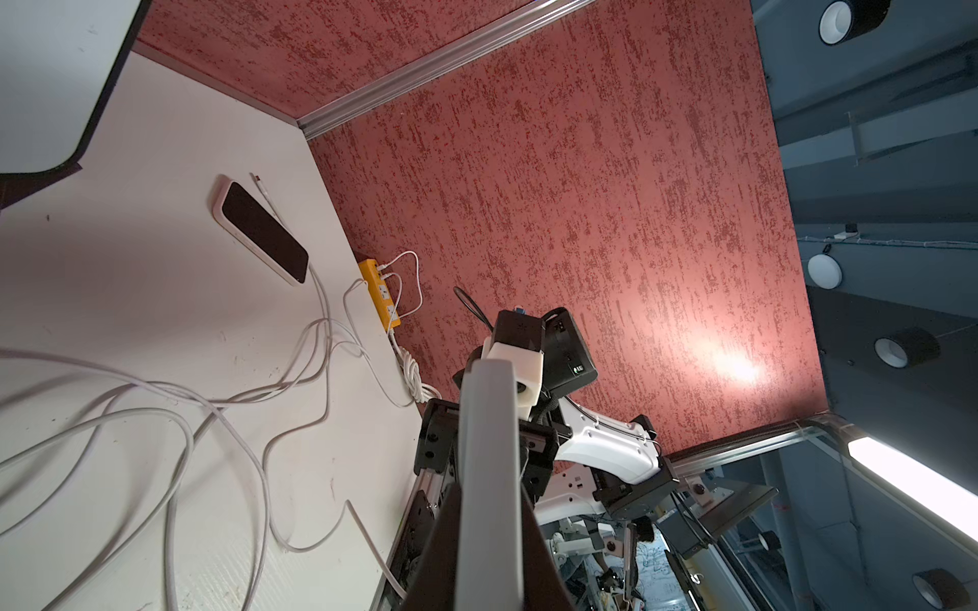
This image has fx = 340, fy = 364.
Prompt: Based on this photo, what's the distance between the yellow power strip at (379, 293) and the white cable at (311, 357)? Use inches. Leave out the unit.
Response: 11.5

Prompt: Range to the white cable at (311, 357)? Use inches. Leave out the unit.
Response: 20.0

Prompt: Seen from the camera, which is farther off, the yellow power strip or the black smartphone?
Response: yellow power strip

